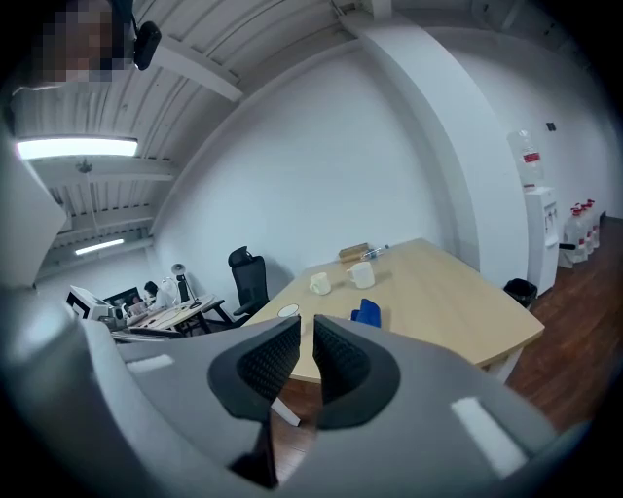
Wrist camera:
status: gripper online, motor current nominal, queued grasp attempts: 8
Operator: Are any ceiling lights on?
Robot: Yes, the ceiling lights on the left are lit.
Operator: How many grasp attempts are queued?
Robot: There are 8 grasp attempts queued.
Operator: How far apart, point to point, are the cloth at (x=367, y=312) and the point at (x=286, y=278)? Spell it out.
Robot: forty-seven inches
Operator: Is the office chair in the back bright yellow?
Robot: No, the office chair is black.
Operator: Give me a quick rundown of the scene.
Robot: It's a white-walled office with a light wood table in front of the gripper, holding a couple of cups, a blue item and a few other things. There's a cluttered desk and a chair off to the left. On the right, a water dispenser stands by the wall with some large bottles next to it.
